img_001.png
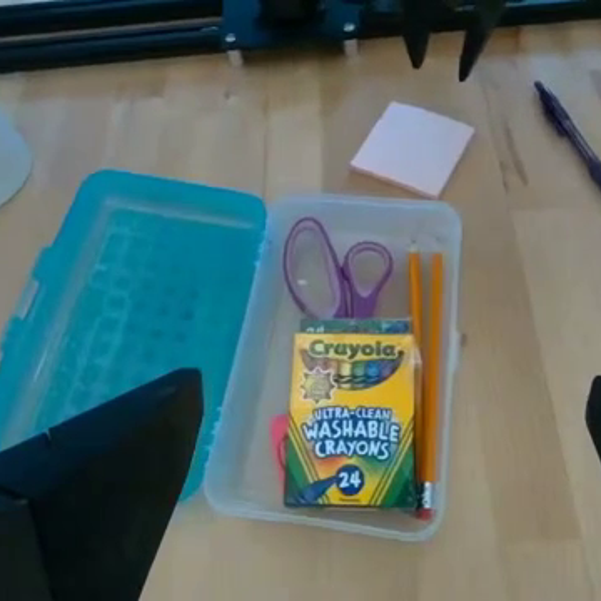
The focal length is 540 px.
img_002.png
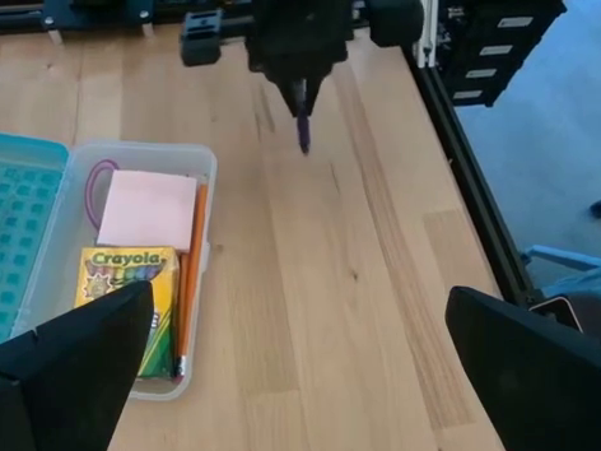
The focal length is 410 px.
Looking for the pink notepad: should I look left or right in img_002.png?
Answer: left
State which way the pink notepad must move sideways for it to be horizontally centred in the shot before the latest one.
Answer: left
